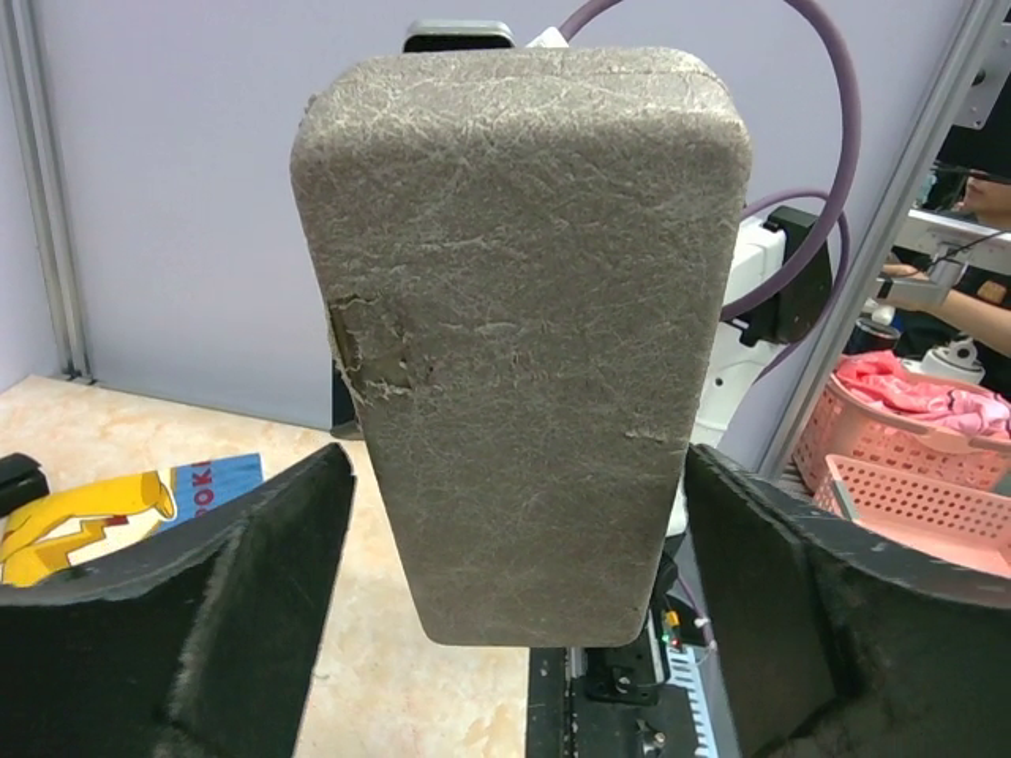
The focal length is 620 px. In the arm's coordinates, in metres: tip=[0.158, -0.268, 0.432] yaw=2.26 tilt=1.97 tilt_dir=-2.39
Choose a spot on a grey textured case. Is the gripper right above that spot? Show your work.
Grey textured case: pixel (522, 213)
Going straight down, the gripper lands at: (493, 612)
Gap right in the picture ≈ -0.007 m (measured in the arm's xy plane; from this camera angle, the point appears right of the landing spot)
Gap up in the picture ≈ -0.038 m (measured in the arm's xy plane; from this camera angle, the point appears above the landing spot)
Picture right, in the arm's axes = (cos(yaw), sin(yaw)) = (cos(2.26), sin(2.26)) = (-0.636, 0.772)
Picture up, in the arm's axes = (-sin(yaw), cos(yaw)) = (-0.772, -0.636)
Move = gap right × picture right + gap up × picture up = -0.007 × (-0.636, 0.772) + (-0.038) × (-0.772, -0.636) = (0.034, 0.019) m
Target = tip + move = (0.158, -0.268) + (0.034, 0.019) = (0.192, -0.249) m
Distance to move = √(0.034² + 0.019²) = 0.039 m
Lined up (within 0.02 m)? 0.039 ≥ 0.02, so no
